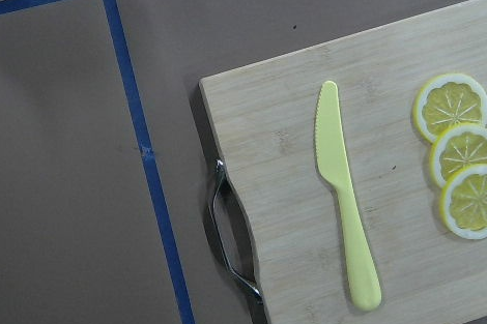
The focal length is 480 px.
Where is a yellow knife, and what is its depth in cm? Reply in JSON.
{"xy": [330, 144], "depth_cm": 36.6}
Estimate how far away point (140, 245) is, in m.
0.37
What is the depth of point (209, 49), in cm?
37.6
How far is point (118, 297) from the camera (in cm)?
36.9
